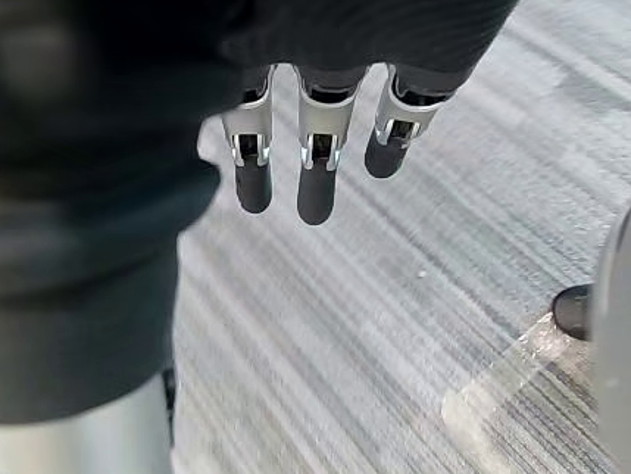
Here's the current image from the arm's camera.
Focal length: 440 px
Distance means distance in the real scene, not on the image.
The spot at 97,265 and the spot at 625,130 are 24.6 inches apart.
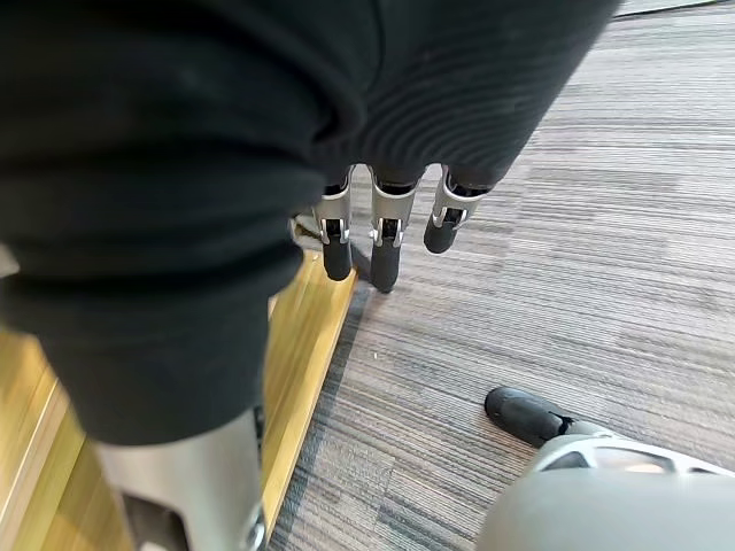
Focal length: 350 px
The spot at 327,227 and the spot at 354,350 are 20.4 inches apart.
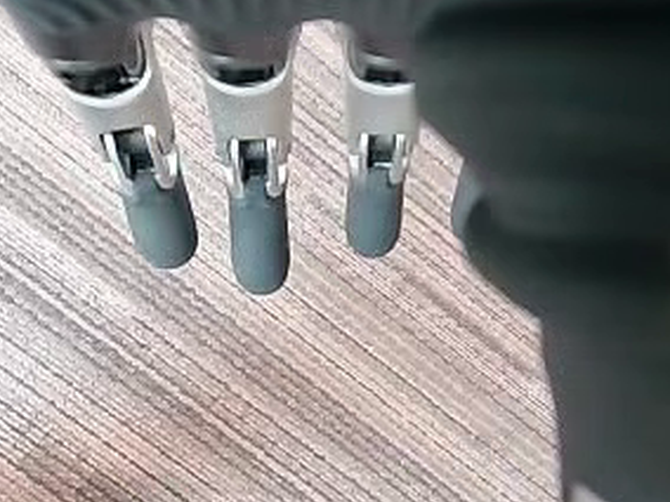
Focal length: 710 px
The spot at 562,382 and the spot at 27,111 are 18.2 inches apart.
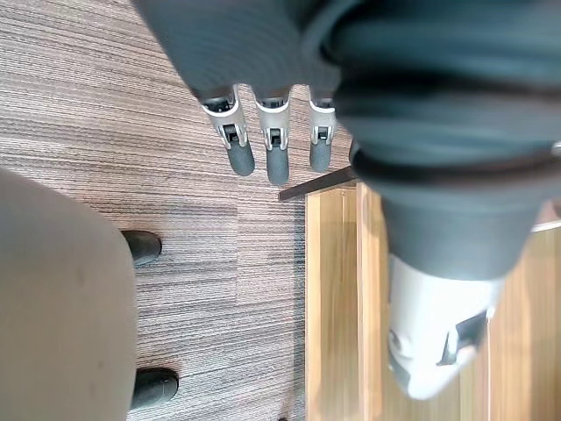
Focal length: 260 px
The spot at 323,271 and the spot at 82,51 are 23.6 inches apart.
